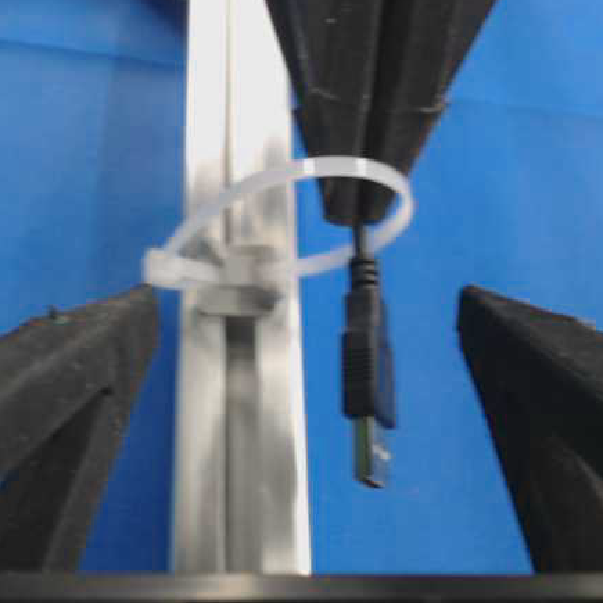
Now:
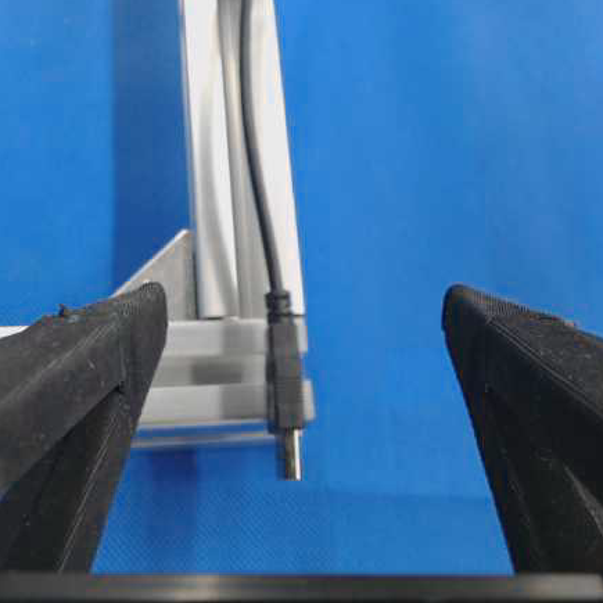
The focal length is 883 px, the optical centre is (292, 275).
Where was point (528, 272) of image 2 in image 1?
out of view
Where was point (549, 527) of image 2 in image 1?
on the gripper
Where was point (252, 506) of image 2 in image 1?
out of view
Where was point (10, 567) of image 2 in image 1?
on the gripper
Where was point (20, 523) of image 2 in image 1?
on the gripper
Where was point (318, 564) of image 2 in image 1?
out of view
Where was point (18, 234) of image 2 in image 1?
out of view
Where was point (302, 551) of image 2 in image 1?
out of view
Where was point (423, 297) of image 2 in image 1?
out of view
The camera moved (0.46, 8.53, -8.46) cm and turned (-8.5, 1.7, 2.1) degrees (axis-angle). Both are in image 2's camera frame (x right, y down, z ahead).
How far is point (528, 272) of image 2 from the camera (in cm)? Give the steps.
Match in image 1: out of view, so can't triangulate
Depth by eye ≈ 29.9 cm
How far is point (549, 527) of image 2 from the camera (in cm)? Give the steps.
Match in image 1: it moves with the camera, so can't triangulate
Depth by eye ≈ 11.9 cm
